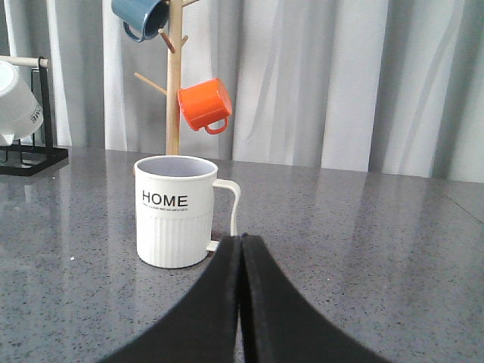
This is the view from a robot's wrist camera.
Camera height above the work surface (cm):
20.6
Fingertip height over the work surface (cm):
14.1
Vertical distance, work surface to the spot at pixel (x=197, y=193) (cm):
8.0
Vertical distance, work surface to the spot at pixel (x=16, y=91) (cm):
13.0
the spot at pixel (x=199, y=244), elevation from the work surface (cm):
2.3
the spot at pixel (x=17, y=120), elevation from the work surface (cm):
8.7
